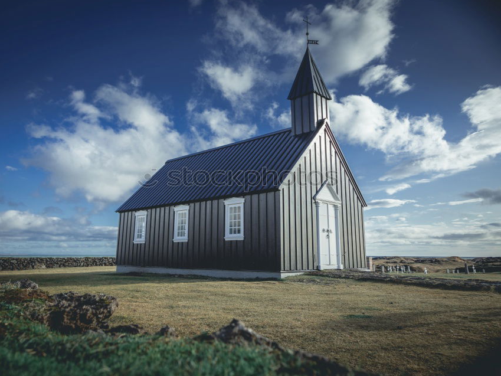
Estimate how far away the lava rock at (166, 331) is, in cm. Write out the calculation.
Edges: (156, 333), (175, 333)
Actual size ≈ 21.8 cm
Apparent size = 175 − 156 = 19 px
Focal length ≈ 320 px
Distance = focal length × actual size ÷ apparent size = 320 × 21.8 ÷ 19 = 367.2 cm
